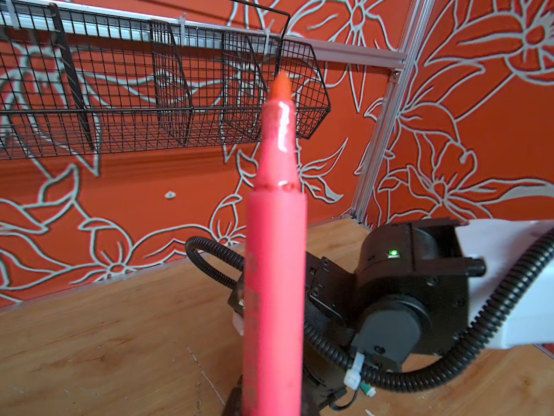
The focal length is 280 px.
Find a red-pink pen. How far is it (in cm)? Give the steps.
Position in the image: (276, 201)
Opposite edges: (244, 286), (304, 287)
Apparent span = √((304 − 244)² + (287 − 286)²) = 60 px
Real span ≈ 1.4 cm
Depth = focal length × real span ÷ apparent span = 280 × 1.4 ÷ 60 = 6.5 cm
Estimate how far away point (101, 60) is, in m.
0.40
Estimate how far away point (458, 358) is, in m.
0.15
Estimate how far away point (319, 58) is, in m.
0.56
